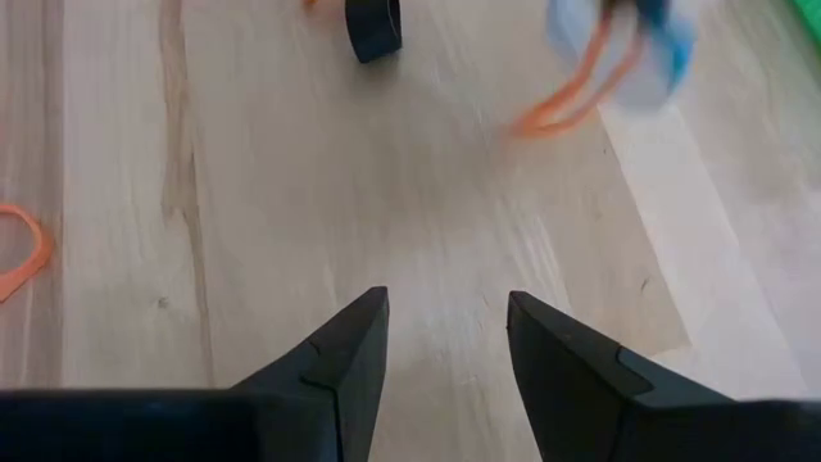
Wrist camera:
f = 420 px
Given the gripper's current pointing direction, how far ahead of the fingertips is the orange strip at (13, 280), in centimeters? Just the number. 3.3
Does reaching the orange strip at (13, 280) mean moving the hand left or right? left
